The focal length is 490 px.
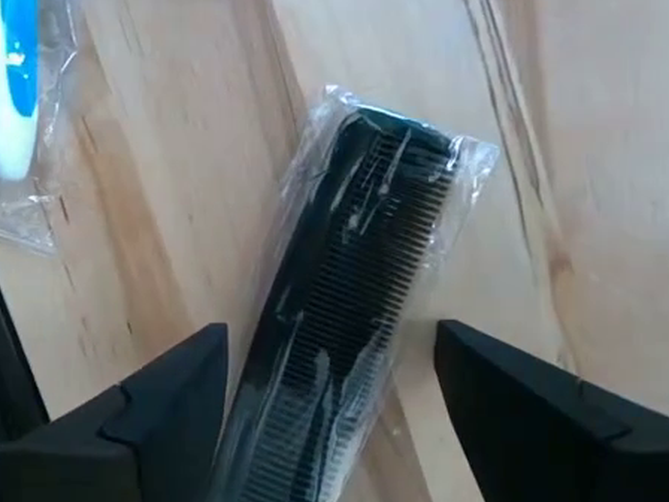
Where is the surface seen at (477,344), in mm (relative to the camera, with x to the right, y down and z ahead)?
(22, 15, 78)

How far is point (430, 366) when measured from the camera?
0.087 metres

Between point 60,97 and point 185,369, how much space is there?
5.7 cm

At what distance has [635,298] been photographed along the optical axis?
8.1 centimetres

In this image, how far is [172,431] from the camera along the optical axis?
2.62 inches

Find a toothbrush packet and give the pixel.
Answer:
(8,76)

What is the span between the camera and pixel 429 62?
3.14 inches

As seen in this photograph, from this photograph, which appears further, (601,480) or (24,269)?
(24,269)

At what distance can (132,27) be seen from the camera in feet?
0.277

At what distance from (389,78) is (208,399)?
0.064 m

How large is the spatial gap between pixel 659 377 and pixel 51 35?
121 millimetres

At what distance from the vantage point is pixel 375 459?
8.9 cm

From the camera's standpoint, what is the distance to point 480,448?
0.086m

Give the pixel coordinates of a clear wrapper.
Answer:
(348, 292)

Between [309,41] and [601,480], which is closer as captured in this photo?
[601,480]

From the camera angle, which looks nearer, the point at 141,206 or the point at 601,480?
the point at 601,480

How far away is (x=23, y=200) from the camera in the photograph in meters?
0.091

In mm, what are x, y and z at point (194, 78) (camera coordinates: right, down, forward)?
(-25, -31, 84)

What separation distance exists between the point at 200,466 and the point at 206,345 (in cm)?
2.1
